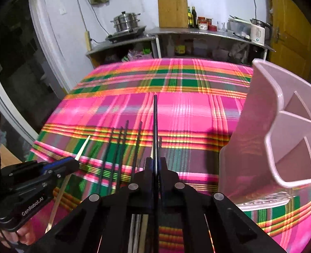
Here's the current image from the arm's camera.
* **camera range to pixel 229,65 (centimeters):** 36.5
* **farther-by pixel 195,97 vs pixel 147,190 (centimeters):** 17.8
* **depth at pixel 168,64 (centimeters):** 38.3
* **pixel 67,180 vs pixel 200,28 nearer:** pixel 67,180
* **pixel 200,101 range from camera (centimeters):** 24.4
